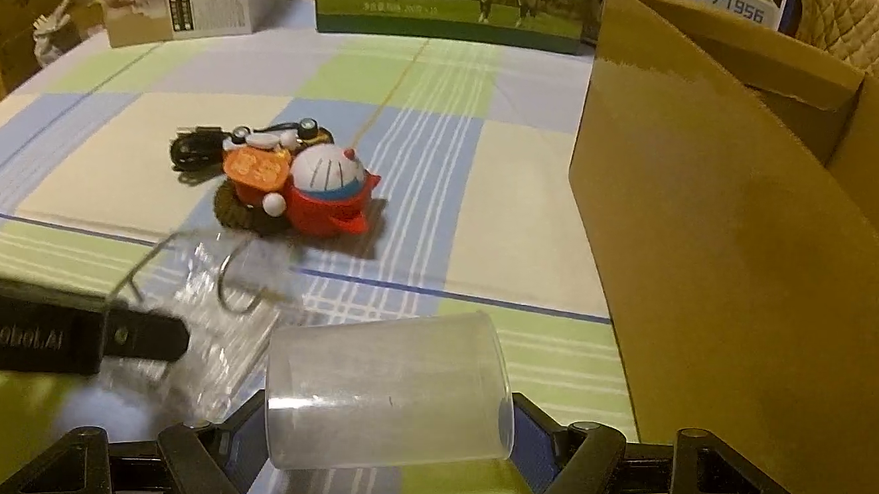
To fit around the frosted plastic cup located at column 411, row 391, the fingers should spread 40 millimetres.
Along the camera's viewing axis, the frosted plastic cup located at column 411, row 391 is 125 millimetres out.
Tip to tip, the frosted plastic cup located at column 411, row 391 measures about 63 millimetres.
